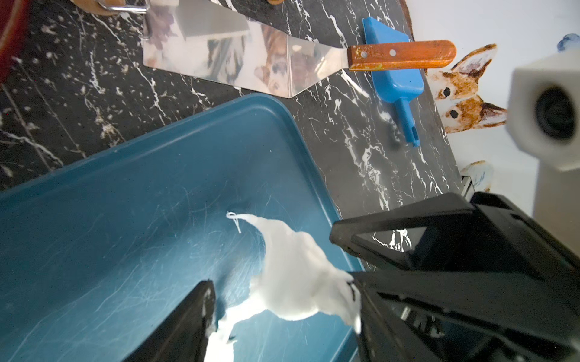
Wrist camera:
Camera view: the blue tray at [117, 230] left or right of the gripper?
I'd say left.

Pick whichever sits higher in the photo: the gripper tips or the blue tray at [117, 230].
The blue tray at [117, 230] is higher in the photo.

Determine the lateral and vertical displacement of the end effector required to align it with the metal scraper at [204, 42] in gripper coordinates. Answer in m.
You'd move 0.069 metres left and 0.106 metres up.

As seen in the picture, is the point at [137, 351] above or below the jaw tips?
In the picture, the point at [137, 351] is below the jaw tips.

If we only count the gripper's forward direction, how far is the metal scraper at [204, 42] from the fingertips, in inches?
5.7 inches ahead.

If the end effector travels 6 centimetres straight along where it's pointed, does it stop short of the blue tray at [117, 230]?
No

